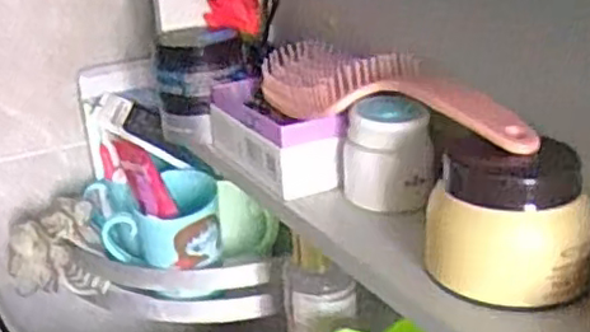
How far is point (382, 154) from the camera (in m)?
0.461
